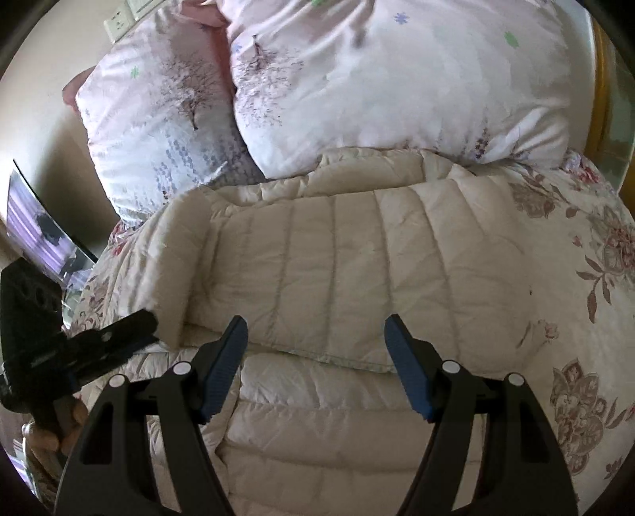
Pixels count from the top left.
- pixel (242, 246) vs pixel (171, 345) closest: Pixel (171, 345)
- more distant of pixel (256, 100) / pixel (360, 374): Pixel (256, 100)
- pixel (207, 105) behind pixel (209, 317) (depth): 8.1 cm
- pixel (159, 362) camera distance: 20.9 cm
- pixel (159, 362) to pixel (360, 374) dist: 20.9 cm
